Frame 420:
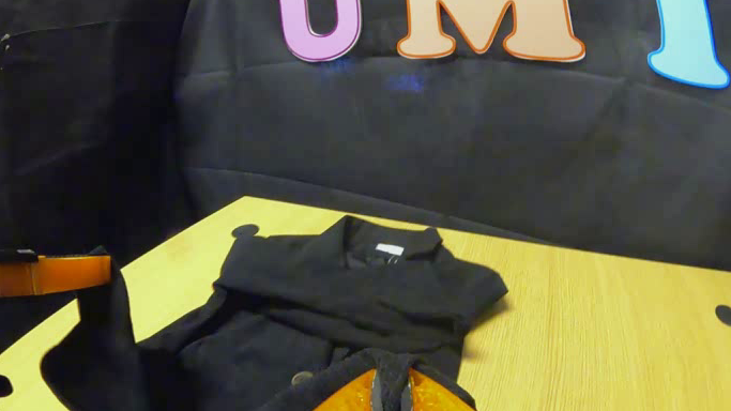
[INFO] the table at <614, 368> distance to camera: 253 millimetres
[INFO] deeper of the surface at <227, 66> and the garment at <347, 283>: the surface at <227, 66>
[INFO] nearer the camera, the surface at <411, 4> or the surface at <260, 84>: the surface at <411, 4>
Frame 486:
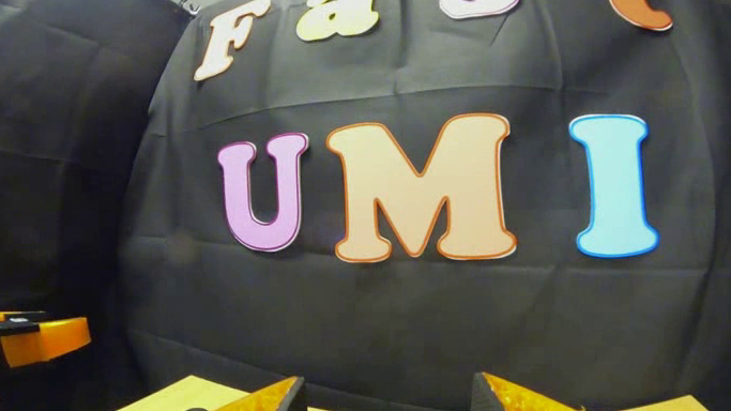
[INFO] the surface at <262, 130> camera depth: 832 millimetres
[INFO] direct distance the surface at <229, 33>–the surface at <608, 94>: 1019 millimetres
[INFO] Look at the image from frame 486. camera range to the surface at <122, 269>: 949 millimetres
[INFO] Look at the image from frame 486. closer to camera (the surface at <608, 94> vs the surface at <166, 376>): the surface at <608, 94>
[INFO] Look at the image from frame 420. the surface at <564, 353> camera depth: 286 millimetres
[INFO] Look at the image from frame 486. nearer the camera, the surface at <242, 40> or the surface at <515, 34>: the surface at <515, 34>
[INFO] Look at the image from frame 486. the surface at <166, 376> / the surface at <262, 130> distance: 903 millimetres
